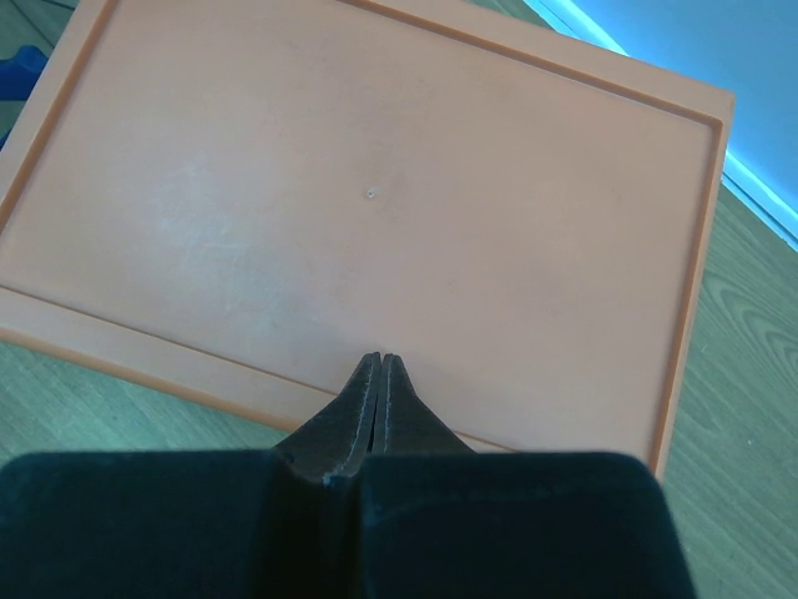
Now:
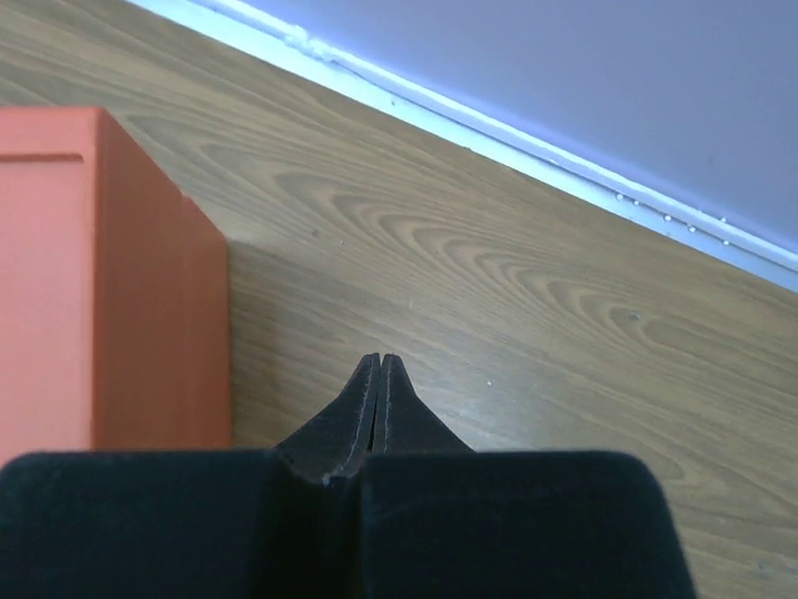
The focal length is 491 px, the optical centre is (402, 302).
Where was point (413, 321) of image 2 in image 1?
[701, 363]
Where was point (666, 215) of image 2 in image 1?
out of view
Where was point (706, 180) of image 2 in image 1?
out of view
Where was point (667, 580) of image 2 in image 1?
on the gripper
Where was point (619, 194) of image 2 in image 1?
out of view
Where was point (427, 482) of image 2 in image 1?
on the gripper
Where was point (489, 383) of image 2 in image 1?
[749, 442]
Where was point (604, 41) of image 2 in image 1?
out of view
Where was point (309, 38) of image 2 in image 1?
hidden
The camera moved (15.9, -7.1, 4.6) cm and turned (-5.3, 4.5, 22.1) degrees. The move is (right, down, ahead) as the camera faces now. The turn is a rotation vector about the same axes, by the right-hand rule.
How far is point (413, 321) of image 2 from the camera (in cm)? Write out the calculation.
Same point in image 1: (701, 363)
Lens distortion: small
Without the rotation = (701, 363) rotated by (5.3, -4.5, -22.1) degrees = (645, 212)
Shift in x = 645 - 413 = 232 px
Pixels from centre = 645 - 402 = 243 px
Depth = (focal length · move right - pixels from centre · move ahead) / shift = (491 · 15.9 - 243 · 4.6) / 232 = (7806.9 - 1117.8) / 232 = 6689.1 / 232 = 28.8 cm
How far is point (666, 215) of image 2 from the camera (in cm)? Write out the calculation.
Same point in image 1: out of view, so can't triangulate
Depth by eye ≈ 31.1 cm
